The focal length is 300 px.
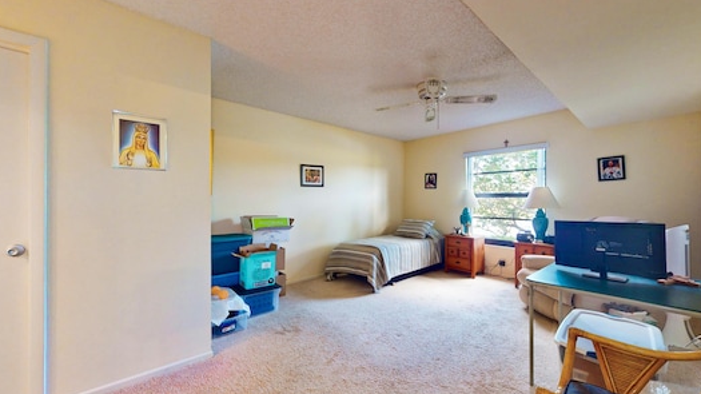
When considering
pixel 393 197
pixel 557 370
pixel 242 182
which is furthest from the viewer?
pixel 393 197

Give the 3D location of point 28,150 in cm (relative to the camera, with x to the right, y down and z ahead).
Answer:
(-176, -26, 169)

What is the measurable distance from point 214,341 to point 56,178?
64.9 inches

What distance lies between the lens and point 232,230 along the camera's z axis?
12.6 feet

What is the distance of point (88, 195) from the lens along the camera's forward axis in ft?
6.05

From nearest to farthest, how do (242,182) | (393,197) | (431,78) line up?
(431,78) → (242,182) → (393,197)

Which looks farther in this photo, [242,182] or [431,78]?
[242,182]

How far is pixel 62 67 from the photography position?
1.77m

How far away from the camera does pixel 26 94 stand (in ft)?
5.59

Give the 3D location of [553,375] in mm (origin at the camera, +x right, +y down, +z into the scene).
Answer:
(1373, 1210, 2031)

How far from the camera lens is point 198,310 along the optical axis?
2.26 metres

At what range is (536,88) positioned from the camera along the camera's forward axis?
3.27m

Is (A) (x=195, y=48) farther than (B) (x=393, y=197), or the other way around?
(B) (x=393, y=197)

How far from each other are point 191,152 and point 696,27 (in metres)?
3.23

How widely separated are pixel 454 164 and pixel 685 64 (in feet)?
10.7

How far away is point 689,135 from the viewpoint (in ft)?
11.0

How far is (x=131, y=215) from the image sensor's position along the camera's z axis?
198 cm

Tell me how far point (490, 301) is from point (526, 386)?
173 cm

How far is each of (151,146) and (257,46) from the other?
42.6 inches

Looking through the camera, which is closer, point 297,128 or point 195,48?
point 195,48

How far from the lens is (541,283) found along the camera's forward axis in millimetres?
1920

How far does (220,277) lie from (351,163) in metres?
2.86

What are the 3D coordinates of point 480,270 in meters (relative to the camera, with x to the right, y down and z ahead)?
(2.11, 1.20, 4.92)
